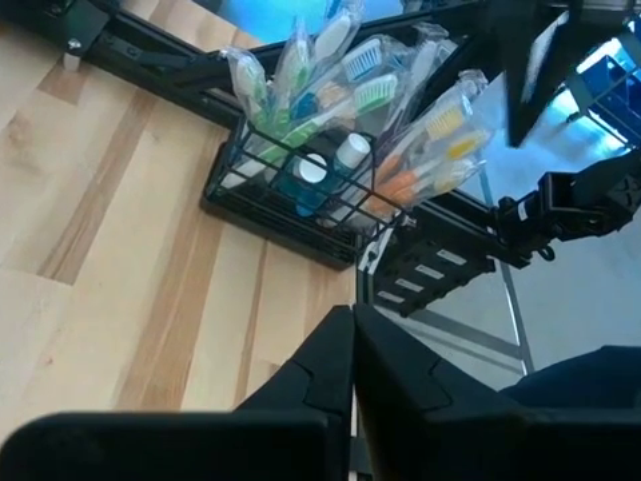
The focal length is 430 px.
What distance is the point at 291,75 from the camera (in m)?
0.252

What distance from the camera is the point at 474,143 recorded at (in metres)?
0.295

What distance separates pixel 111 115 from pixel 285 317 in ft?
0.767

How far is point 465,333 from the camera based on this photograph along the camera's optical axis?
1.860 m

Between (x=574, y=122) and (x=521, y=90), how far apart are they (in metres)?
4.401

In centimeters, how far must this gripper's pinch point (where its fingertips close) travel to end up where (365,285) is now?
33.3

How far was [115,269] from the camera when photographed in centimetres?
30.9

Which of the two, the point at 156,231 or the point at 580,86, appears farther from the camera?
the point at 580,86

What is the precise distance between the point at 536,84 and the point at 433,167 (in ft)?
0.296

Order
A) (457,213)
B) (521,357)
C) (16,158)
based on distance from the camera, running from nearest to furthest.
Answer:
(16,158), (457,213), (521,357)

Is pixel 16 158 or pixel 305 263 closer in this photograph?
pixel 16 158

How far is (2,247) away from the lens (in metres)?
0.276

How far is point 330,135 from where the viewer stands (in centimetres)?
35.6

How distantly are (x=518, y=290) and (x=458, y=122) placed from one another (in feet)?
7.266

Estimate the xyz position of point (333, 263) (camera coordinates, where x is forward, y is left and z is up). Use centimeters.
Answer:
(42.1, -1.2, -2.3)

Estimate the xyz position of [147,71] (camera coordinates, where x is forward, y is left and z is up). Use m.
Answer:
(0.404, 0.162, 0.158)

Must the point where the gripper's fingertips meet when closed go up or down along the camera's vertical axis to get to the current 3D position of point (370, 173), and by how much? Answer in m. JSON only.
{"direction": "up", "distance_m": 0.076}

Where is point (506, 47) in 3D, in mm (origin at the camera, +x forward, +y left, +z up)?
(241, -103, 107)

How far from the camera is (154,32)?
43.4 cm

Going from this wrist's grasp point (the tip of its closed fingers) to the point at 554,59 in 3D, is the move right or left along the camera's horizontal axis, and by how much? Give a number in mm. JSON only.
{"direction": "right", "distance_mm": 119}

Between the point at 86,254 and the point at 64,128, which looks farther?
the point at 64,128

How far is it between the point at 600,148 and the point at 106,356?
4.601m

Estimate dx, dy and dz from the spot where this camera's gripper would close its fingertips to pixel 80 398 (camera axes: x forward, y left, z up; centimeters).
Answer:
(14.7, 15.3, -7.5)

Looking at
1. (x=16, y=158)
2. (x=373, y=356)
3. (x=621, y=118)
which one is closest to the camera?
(x=373, y=356)

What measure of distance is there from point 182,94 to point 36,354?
0.885 feet

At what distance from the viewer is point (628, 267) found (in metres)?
3.219

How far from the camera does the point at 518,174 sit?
2.956m
